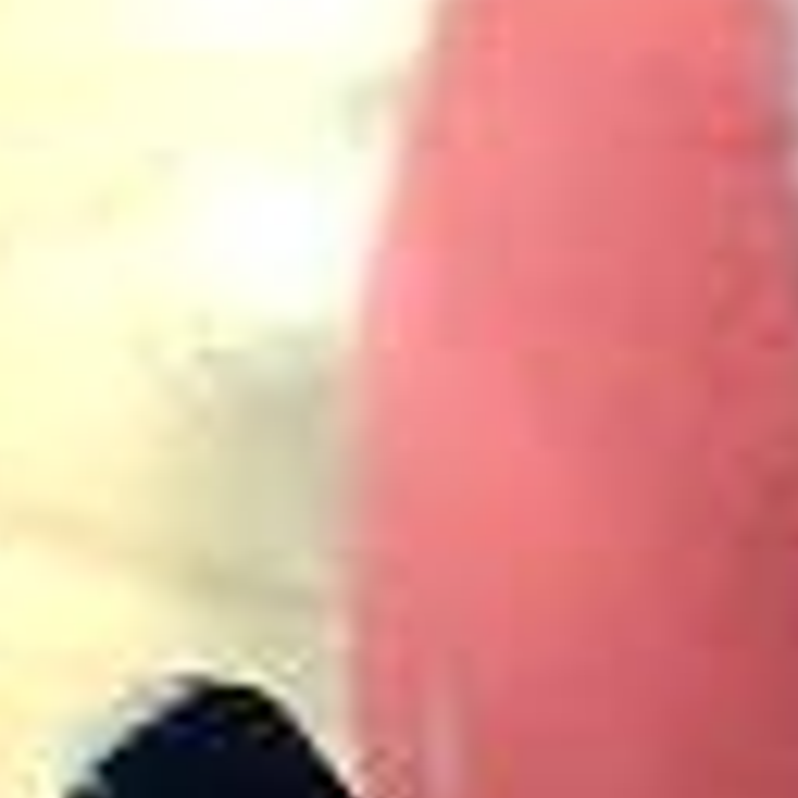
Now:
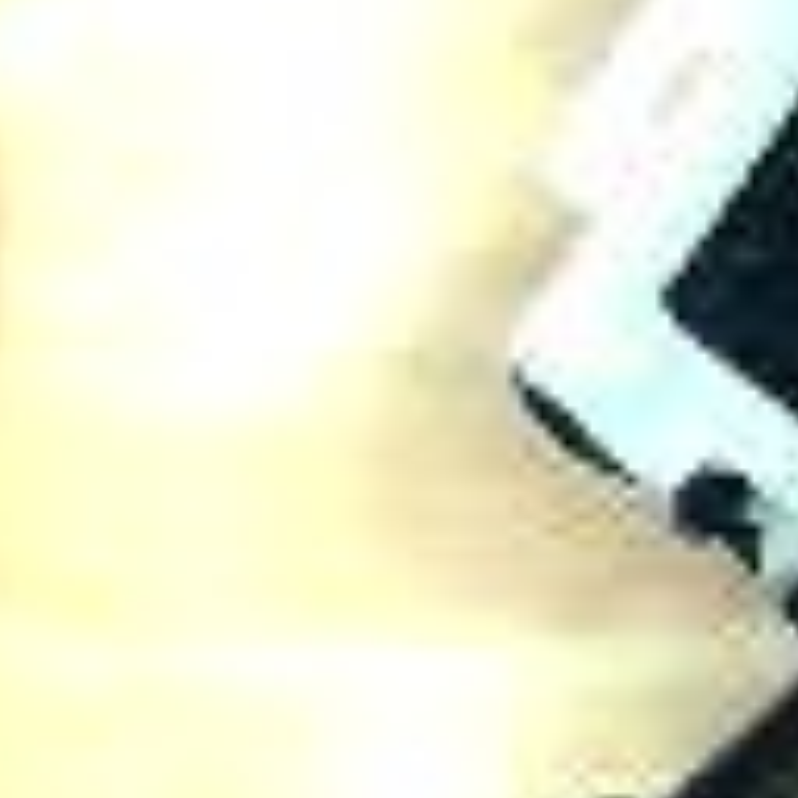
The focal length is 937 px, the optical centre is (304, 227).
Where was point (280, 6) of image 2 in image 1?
out of view
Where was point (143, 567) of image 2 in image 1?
out of view
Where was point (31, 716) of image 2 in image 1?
out of view
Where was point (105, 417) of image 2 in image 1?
out of view
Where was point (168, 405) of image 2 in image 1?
out of view
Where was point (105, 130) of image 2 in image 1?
out of view
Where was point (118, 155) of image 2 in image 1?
out of view
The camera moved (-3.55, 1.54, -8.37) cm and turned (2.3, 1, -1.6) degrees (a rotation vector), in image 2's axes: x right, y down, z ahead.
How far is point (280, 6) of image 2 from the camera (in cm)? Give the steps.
Same point in image 1: out of view, so can't triangulate
Estimated depth ≈ 20.9 cm
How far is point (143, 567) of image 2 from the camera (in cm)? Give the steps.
Same point in image 1: out of view, so can't triangulate
Estimated depth ≈ 21.7 cm
